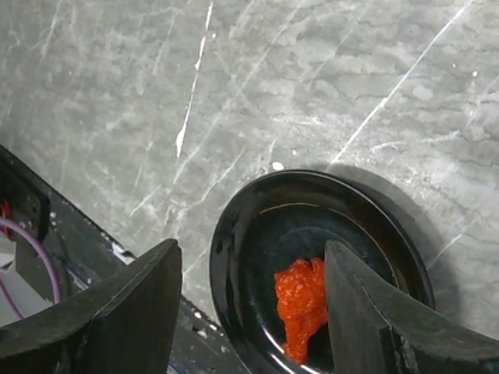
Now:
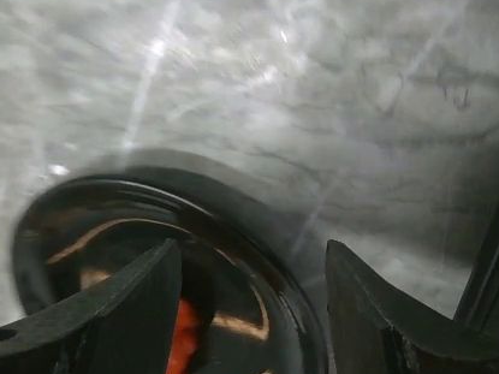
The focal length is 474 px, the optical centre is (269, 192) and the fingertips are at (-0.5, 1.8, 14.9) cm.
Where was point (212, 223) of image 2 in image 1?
[382, 221]
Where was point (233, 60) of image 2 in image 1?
[431, 121]
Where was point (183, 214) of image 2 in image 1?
[364, 211]
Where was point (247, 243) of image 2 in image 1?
[405, 246]
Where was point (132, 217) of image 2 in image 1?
[325, 206]
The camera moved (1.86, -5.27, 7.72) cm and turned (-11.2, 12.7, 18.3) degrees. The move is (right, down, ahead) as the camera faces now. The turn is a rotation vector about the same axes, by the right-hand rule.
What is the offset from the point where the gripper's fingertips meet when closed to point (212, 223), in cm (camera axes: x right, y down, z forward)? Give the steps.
In image 1: (382, 221)
Lens distortion: small
Without the rotation = (382, 221) rotated by (11.2, -12.7, -18.3) degrees = (266, 110)
Parallax in y = 110 - 223 = -113 px
Pixels from centre = 110 - 192 = -82 px
Depth = (focal length * move down - pixels from centre * move ahead) / parallax = (474 * (-5.27) - (-82) * 7.72) / (-113) = (-2497.98 - (-633.04)) / (-113) = -1864.94 / (-113) = 16.5 cm
Right of the camera = (x - centre x) * depth / focal length = (212 - 269) * 16.5 / 474 = -2.0 cm
Down from the camera = (y - centre y) * depth / focal length = (223 - 192) * 16.5 / 474 = 1.1 cm
Offset = (right, down, depth) - fingertips = (-2.0, 1.1, 16.5) - (-0.5, 1.8, 14.9) = (-1.5, -0.7, 1.6) cm
Between the fingers? no
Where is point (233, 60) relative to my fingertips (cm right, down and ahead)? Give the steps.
In image 1: (431, 121)
Lens distortion: small
Without the rotation = (431, 121) rotated by (11.2, -12.7, -18.3) degrees = (282, -4)
Parallax in y = -4 - 60 = -64 px
Pixels from centre = -4 - 192 = -196 px
Depth = (focal length * move down - pixels from centre * move ahead) / parallax = (474 * (-5.27) - (-196) * 7.72) / (-64) = (-2497.98 - (-1513.12)) / (-64) = -984.86 / (-64) = 15.4 cm
Right of the camera = (x - centre x) * depth / focal length = (233 - 269) * 15.4 / 474 = -1.2 cm
Down from the camera = (y - centre y) * depth / focal length = (60 - 192) * 15.4 / 474 = -4.3 cm
Offset = (right, down, depth) - fingertips = (-1.2, -4.3, 15.4) - (-0.5, 1.8, 14.9) = (-0.7, -6.1, 0.5) cm
Between the fingers? no
